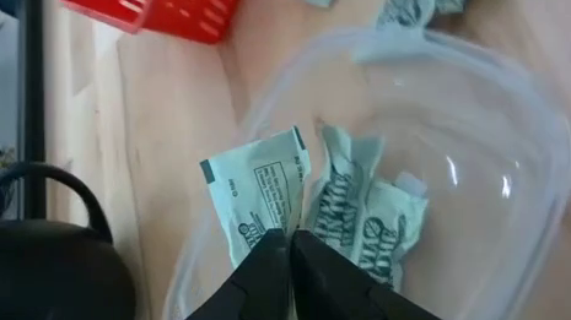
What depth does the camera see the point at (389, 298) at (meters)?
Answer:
0.068 m.
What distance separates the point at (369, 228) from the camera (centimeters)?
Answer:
14.5 cm from the camera.
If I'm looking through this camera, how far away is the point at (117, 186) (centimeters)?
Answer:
27.3 cm from the camera.
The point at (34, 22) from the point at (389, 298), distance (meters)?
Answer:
Estimated: 0.464 m.
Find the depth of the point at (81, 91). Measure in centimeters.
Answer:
32.9 cm or so.
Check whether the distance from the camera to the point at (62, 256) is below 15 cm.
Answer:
no
